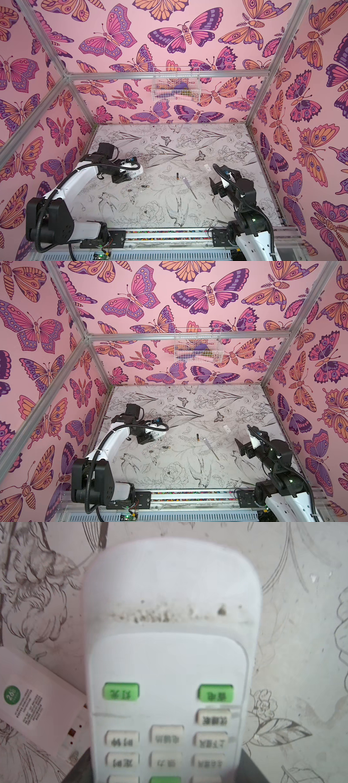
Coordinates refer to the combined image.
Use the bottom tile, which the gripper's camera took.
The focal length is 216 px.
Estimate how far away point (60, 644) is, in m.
0.206
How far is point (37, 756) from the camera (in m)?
0.207
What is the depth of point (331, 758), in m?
0.186
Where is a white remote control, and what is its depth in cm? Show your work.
Pixel: (168, 654)
Endpoints: (86, 685), (250, 685)
Size in the image = 250 - 86 = 164 px
Actual size ≈ 5.3 cm
Distance from the camera = focal length · actual size / size in the image = 216 · 5.3 / 164 = 7.0 cm
